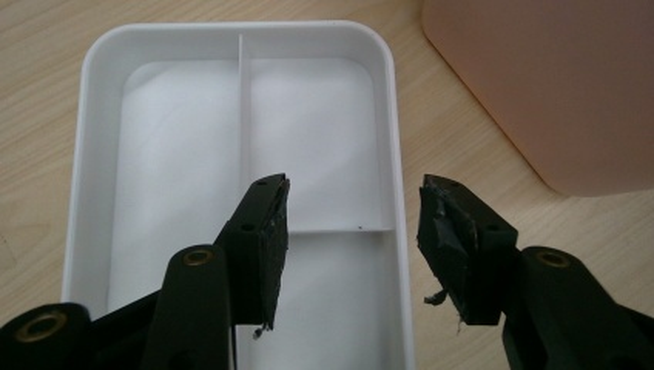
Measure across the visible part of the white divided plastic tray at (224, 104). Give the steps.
Real size ≈ 15.9 cm
Opposite edges: (71, 195), (401, 195)
Apparent size = 401 - 71 = 330 px
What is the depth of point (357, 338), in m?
0.18
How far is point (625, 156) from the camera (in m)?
0.14
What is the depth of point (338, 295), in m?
0.18
